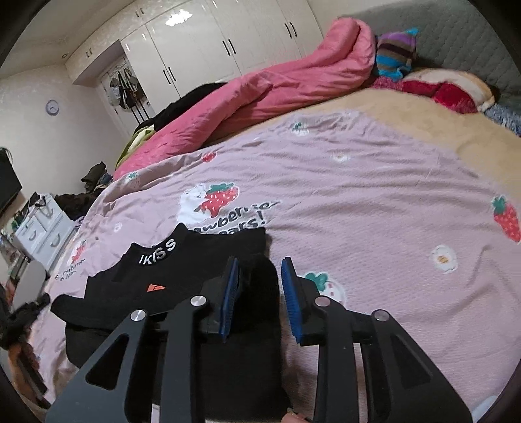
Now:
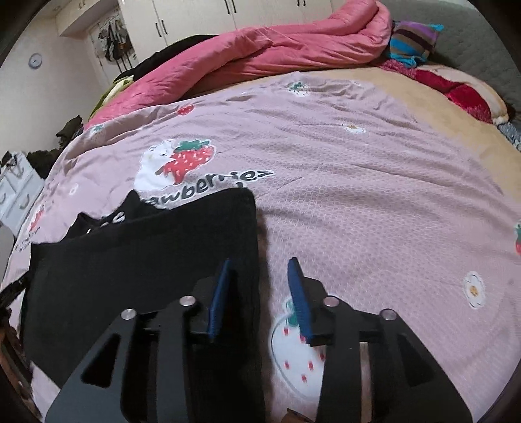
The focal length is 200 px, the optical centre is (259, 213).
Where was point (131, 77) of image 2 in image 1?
[151, 127]
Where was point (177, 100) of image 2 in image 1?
[199, 147]
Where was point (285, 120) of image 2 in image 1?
[289, 160]
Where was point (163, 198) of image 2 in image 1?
[204, 228]
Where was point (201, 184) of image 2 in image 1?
[232, 215]
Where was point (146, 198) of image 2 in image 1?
[191, 229]
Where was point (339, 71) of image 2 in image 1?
[334, 101]
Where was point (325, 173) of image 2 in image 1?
[317, 196]
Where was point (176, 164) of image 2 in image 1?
[211, 202]
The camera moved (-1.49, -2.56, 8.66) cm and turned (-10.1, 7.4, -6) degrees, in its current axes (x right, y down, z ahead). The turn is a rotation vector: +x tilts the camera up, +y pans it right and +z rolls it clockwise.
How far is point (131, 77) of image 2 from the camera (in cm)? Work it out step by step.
Same point in image 1: (151, 127)
Lens distortion: too large to triangulate
Estimated depth ≈ 67.9 cm
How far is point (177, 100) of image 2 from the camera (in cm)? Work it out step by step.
Same point in image 1: (199, 147)
Lens distortion: too large to triangulate
Estimated depth ≈ 54.3 cm
